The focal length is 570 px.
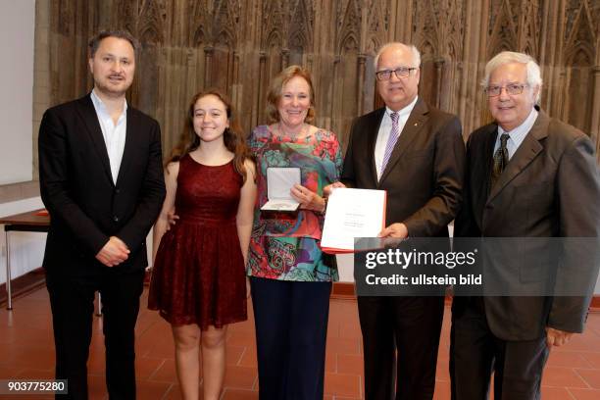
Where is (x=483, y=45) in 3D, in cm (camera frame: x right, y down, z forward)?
(192, -162, 600)

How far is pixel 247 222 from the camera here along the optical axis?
3041 millimetres

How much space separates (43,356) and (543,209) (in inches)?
138

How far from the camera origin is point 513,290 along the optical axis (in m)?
2.38

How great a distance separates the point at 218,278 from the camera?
117 inches

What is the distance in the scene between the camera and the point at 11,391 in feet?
11.5

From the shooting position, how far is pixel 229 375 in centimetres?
394

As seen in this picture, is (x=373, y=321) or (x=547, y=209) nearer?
(x=547, y=209)

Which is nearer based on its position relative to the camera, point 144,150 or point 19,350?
point 144,150

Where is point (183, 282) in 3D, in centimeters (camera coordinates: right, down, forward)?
(-60, 42, 294)

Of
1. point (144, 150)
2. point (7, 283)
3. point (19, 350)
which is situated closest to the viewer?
point (144, 150)

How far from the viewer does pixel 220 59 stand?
607 centimetres

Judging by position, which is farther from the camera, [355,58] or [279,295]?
[355,58]

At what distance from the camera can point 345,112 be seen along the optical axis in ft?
20.1

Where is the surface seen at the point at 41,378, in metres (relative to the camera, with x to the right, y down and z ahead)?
(-1.68, 1.16, 3.73)

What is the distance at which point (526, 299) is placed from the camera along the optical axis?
2375 mm

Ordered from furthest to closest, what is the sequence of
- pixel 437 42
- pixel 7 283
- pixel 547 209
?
pixel 437 42, pixel 7 283, pixel 547 209

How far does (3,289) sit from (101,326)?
49.8 inches

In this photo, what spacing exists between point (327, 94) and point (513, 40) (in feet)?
6.56

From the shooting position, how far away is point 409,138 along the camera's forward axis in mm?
2709

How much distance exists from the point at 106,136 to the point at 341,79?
12.3 ft

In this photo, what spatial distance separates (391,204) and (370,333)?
664 mm

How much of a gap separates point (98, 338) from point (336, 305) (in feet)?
7.63
